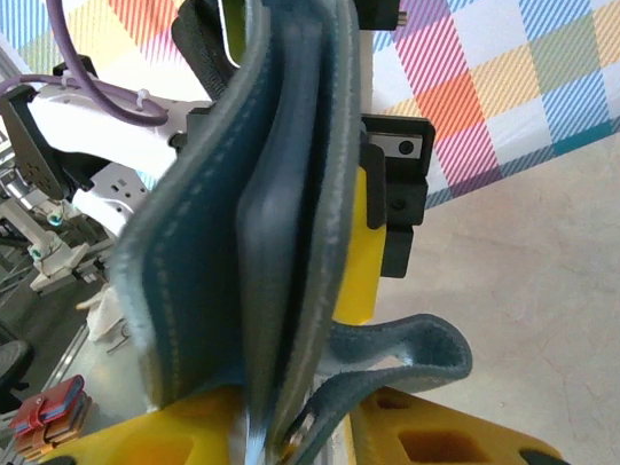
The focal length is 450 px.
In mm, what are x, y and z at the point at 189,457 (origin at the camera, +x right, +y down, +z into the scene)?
(-17, 32, 62)

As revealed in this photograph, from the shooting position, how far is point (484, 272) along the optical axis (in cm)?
57.5

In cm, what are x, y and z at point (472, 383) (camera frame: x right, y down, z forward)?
(16.3, 15.2, 45.7)

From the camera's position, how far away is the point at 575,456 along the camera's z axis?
365mm

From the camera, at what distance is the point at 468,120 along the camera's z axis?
0.74 m

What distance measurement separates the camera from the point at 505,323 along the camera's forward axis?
19.57 inches

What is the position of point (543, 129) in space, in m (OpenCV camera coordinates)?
(0.378, -0.166, 0.745)

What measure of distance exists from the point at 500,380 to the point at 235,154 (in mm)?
457

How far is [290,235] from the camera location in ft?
0.21

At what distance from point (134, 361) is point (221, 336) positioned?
795 mm

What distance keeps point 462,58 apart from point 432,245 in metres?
0.29

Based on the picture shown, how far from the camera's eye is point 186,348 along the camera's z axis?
71 mm

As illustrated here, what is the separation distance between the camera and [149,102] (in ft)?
1.13

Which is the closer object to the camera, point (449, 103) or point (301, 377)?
point (301, 377)

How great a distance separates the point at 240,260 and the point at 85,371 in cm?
91.4

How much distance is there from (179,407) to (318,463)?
44.3 cm

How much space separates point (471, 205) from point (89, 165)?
0.53 m

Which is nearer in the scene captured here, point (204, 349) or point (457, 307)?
point (204, 349)

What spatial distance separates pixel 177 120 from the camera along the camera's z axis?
32.5cm

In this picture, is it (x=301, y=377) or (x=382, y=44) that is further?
(x=382, y=44)

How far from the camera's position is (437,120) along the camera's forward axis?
73.7cm

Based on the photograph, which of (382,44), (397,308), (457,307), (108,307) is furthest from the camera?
(108,307)

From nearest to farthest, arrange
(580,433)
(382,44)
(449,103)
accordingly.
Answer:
(580,433) < (382,44) < (449,103)
